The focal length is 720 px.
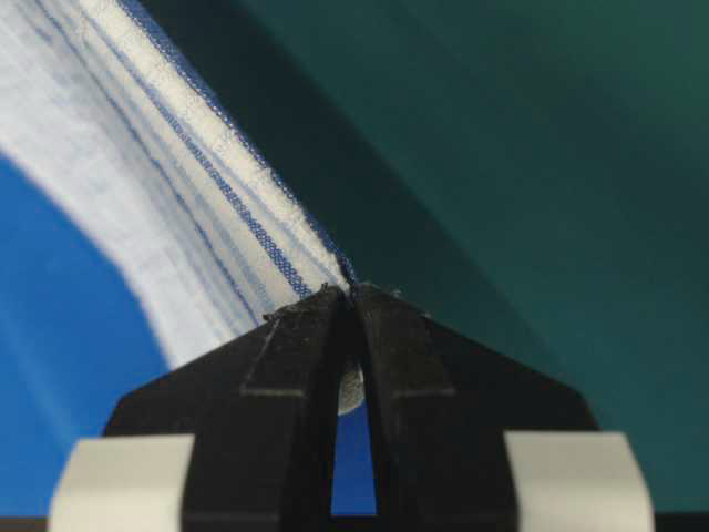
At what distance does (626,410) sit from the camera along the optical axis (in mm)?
221

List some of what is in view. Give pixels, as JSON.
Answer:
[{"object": "towel", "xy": [166, 166]}]
